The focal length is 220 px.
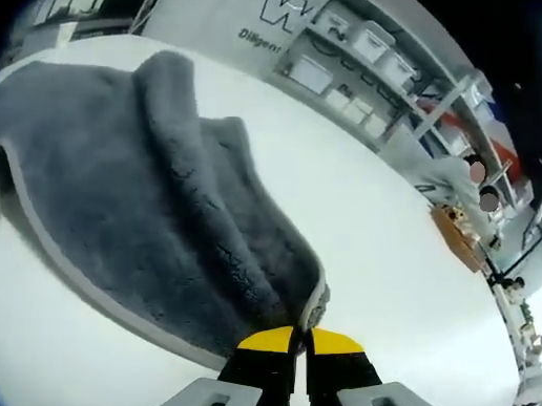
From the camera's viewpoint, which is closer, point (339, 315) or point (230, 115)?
point (339, 315)

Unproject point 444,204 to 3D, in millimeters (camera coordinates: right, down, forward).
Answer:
(1046, -23, 1051)

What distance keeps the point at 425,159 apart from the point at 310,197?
1.343 m

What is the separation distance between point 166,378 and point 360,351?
0.104 m

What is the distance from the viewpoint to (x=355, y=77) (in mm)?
2117

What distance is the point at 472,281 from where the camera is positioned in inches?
22.62

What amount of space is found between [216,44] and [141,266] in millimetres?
2673

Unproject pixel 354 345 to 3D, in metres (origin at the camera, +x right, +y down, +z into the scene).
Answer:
(0.035, 0.062, 0.077)

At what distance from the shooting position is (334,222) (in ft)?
0.950

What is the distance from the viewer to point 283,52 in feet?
5.105

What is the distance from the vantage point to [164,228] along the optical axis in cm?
15.6

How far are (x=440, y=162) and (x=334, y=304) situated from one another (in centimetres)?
140.3

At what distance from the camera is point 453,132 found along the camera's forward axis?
74.38 inches

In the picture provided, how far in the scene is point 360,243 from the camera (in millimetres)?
286

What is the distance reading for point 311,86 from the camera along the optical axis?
196.0cm

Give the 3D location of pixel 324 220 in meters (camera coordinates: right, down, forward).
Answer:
(0.068, 0.023, 0.279)

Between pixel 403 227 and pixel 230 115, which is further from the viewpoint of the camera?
pixel 403 227

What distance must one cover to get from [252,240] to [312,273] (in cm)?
5.9

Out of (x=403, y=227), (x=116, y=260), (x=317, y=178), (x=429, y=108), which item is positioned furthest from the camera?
(x=429, y=108)

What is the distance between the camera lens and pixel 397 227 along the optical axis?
0.426 meters

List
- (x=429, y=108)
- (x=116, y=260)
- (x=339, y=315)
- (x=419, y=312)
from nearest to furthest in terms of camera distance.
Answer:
(x=116, y=260) < (x=339, y=315) < (x=419, y=312) < (x=429, y=108)

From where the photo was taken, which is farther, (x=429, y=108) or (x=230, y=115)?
(x=429, y=108)

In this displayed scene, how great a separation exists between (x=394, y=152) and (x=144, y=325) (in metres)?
1.541
